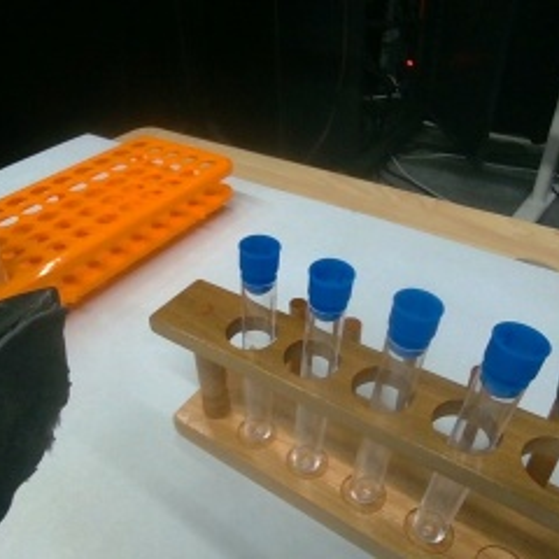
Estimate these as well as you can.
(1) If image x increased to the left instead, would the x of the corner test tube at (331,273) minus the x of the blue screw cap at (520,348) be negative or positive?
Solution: positive
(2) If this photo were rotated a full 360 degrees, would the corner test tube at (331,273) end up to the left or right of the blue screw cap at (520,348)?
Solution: left
